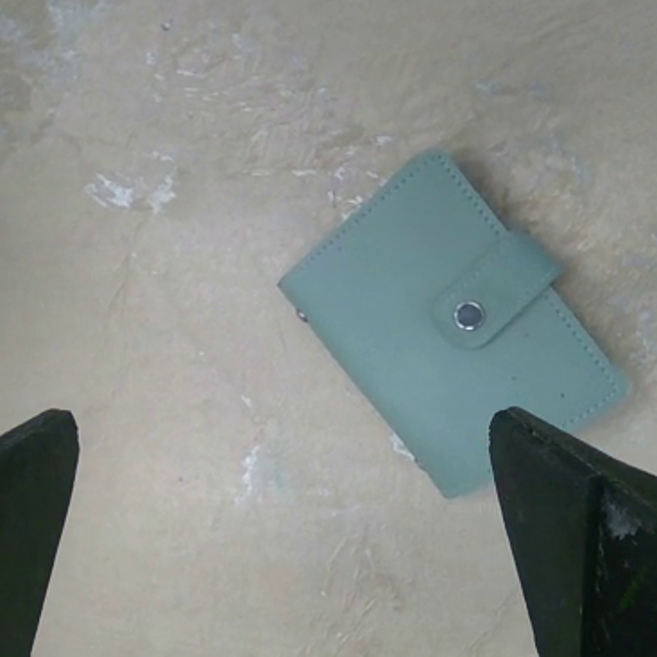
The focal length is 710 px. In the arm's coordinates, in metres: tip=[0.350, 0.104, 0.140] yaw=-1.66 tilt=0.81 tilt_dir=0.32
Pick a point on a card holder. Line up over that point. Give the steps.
Card holder: pixel (453, 323)
Going straight down, the gripper lands at: (407, 342)
Error right in the image ~ 0.017 m
Error up in the image ~ 0.009 m
Image right, in the arm's axes = (cos(yaw), sin(yaw)) = (cos(-1.66), sin(-1.66)) = (-0.089, -0.996)
Image up, in the arm's axes = (-sin(yaw), cos(yaw)) = (0.996, -0.089)
Move = error right * image right + error up * image up = 0.017 * (-0.089, -0.996) + 0.009 * (0.996, -0.089) = (0.007, -0.018) m
Goal = tip + move = (0.350, 0.104) + (0.007, -0.018) = (0.357, 0.086) m
Distance to move = sqrt(0.007**2 + (-0.018)**2) = 0.019 m
Lined up to begin with (within 0.02 m)? 0.019 < 0.02, so yes
